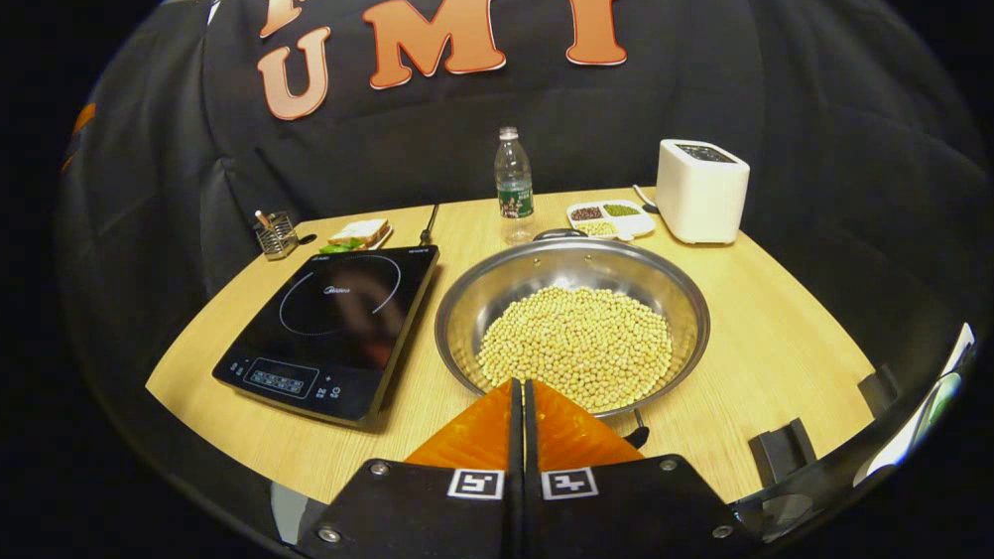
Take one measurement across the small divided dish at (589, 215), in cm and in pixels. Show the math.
Actual size ≈ 16.7 cm
Edge pixels: (568, 220), (652, 220)
Apparent size = 652 − 568 = 84 px
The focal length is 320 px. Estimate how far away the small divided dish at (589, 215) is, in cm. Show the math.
Depth = focal length × actual size ÷ apparent size = 320 × 16.7 ÷ 84 = 63.6 cm
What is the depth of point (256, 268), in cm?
54.8
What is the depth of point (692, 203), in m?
0.464
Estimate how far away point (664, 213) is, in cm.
58.5
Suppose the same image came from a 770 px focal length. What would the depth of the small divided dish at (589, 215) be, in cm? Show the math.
Depth = focal length × actual size ÷ apparent size = 770 × 16.7 ÷ 84 = 153.1 cm
